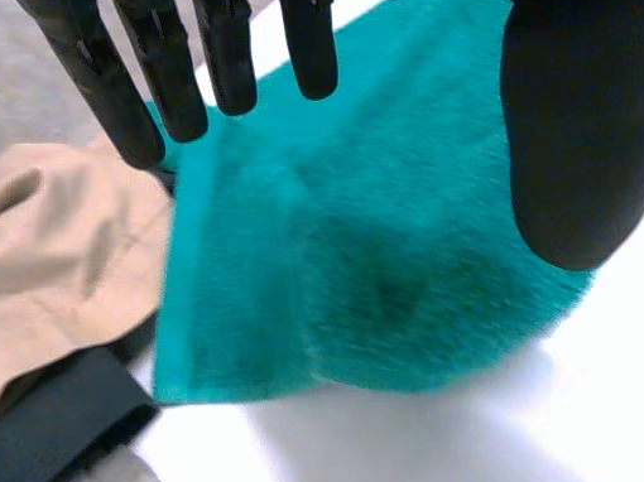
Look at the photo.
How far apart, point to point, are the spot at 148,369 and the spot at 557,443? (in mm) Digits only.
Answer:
183
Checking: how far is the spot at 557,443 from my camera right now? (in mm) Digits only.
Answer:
147
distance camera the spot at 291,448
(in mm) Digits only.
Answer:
181
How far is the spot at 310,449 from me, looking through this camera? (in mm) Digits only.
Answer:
178
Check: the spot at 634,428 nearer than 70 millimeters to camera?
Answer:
nope
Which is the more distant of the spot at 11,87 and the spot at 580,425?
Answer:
spot at 11,87
